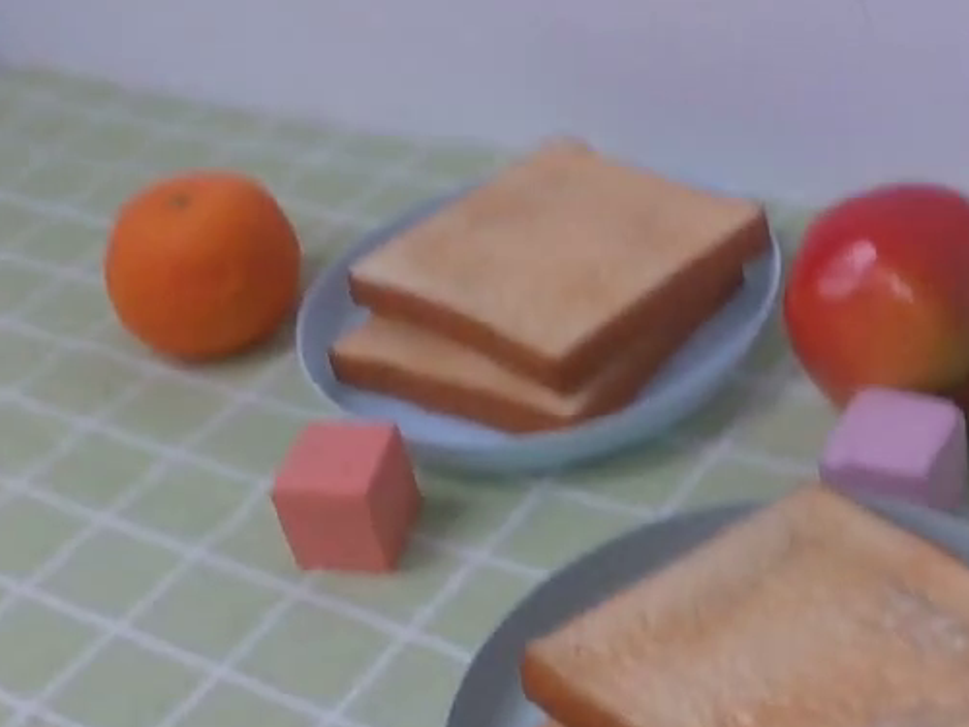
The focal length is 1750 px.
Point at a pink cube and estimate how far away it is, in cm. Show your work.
Pixel: (343, 491)
Endpoints: (345, 421), (345, 570)
Apparent size = 570 - 421 = 149 px
Actual size ≈ 5.1 cm
Depth = focal length * actual size / apparent size = 1750 * 5.1 / 149 = 59.9 cm
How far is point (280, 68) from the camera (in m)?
0.878
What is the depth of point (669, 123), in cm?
74.9
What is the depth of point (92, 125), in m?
0.941
